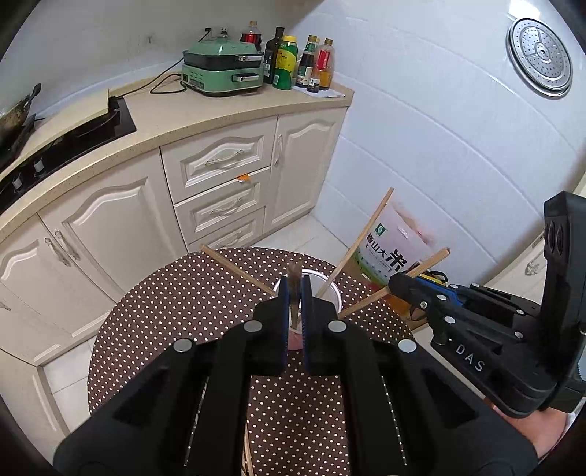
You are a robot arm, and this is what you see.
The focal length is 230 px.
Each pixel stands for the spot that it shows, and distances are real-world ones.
A straight line from the spot at pixel (345, 165) to the spot at pixel (205, 117) would be 75 cm long.
A straight line from the spot at pixel (172, 52) to the spot at pixel (283, 359) would be 114 cm long.
A straight line from the spot at pixel (173, 318) to the spot at pixel (455, 341) would be 34 cm long.
The camera depth at the spot at pixel (330, 153) is 110 cm.
